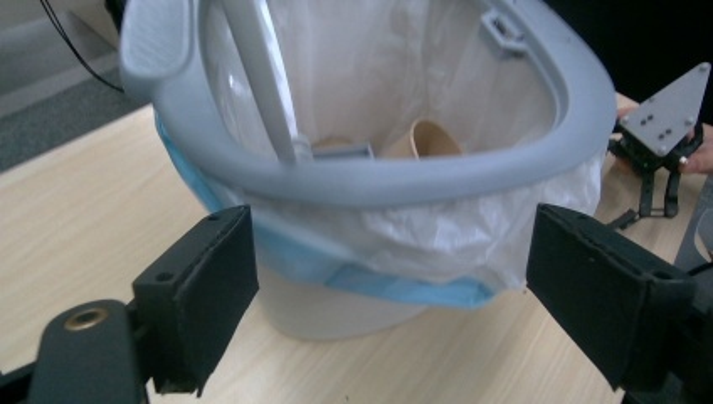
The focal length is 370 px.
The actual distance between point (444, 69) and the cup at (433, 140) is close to 55 mm.
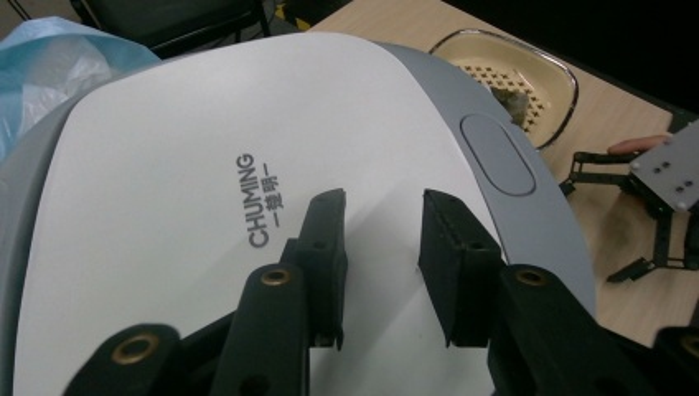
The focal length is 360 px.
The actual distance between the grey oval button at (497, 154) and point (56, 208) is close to 150 mm.
